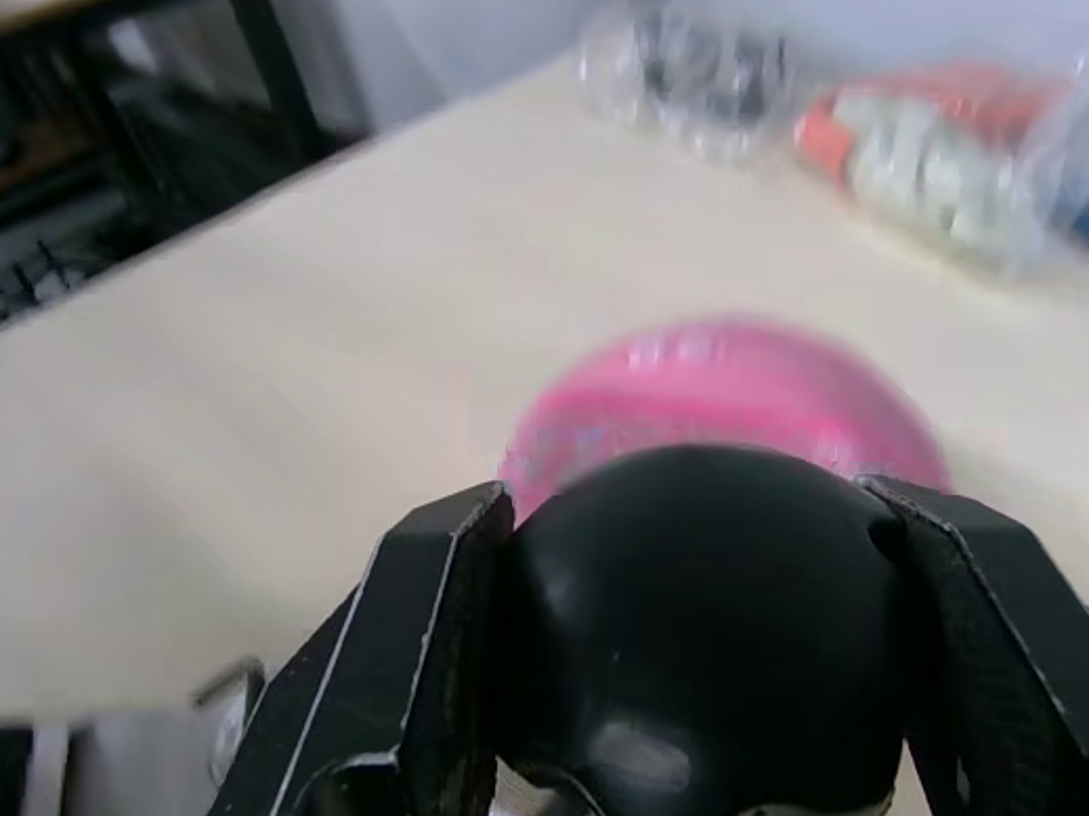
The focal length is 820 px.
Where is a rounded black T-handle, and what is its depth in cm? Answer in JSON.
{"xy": [699, 609], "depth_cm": 7.3}
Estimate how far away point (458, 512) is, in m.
0.084
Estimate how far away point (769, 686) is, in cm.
6.9
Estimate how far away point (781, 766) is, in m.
0.067
